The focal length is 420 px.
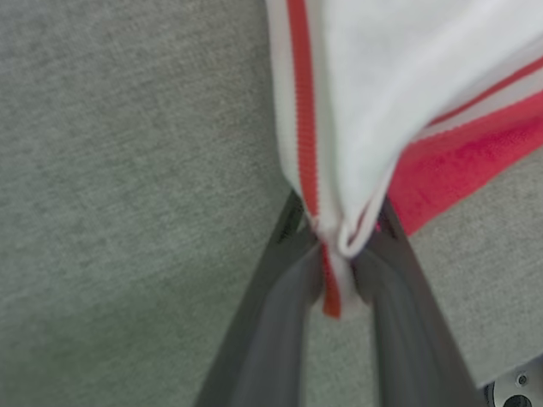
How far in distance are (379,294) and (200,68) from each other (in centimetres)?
5.9

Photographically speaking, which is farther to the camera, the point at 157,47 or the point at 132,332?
the point at 132,332

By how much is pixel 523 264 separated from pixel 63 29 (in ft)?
0.427

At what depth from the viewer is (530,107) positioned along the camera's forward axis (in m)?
0.095

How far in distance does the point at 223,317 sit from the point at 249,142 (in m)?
0.045

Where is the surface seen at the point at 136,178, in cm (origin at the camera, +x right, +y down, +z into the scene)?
(-3.0, -0.6, 9.7)

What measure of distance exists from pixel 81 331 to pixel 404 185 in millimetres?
85

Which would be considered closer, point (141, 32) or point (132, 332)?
point (141, 32)

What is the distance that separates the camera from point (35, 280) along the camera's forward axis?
0.102 metres

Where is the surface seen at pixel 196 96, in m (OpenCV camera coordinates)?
(-0.016, -0.024, 0.092)

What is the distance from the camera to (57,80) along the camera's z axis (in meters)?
0.089

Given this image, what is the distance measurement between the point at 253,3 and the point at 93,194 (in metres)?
0.055

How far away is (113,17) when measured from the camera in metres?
0.086

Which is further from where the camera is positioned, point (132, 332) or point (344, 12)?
point (132, 332)

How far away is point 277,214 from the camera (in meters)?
0.102

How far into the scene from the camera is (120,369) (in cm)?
11.2

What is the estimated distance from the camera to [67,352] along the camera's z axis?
109mm

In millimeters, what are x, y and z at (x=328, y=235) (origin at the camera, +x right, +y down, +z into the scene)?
(12, 6, 85)

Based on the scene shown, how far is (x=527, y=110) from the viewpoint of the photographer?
0.095 m

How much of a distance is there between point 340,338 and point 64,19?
100 millimetres

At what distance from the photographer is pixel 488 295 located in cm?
11.7
